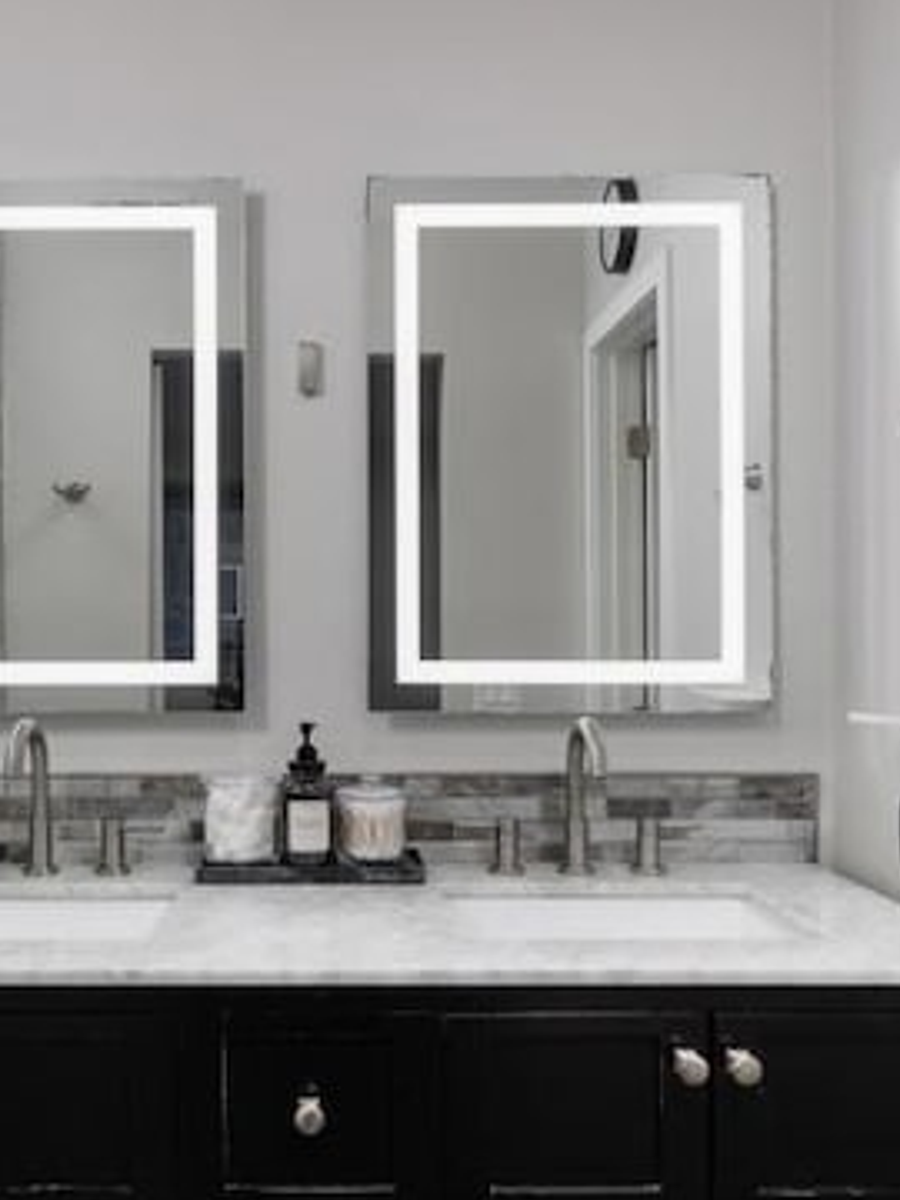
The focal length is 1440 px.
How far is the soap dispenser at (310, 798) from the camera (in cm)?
207.0
